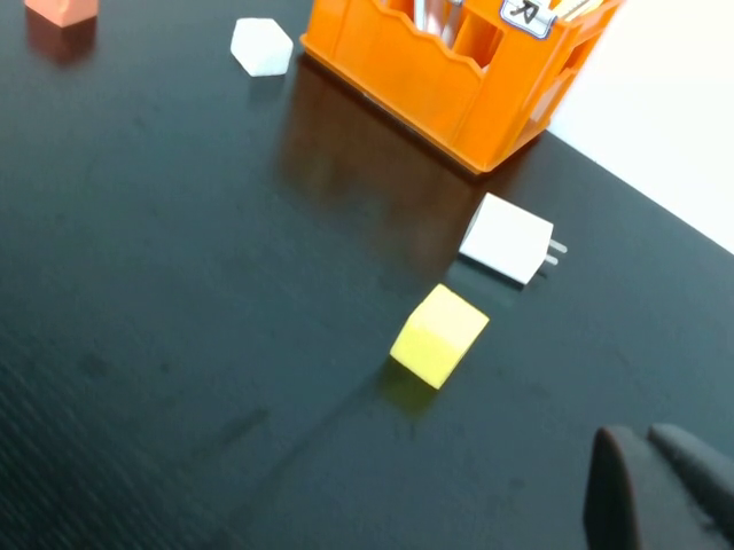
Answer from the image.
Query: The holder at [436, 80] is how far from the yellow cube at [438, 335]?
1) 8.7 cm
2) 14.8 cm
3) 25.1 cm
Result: 3
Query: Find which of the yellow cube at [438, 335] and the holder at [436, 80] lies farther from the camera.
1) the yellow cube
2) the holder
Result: 2
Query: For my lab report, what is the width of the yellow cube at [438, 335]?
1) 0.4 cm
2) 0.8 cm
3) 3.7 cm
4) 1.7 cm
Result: 3
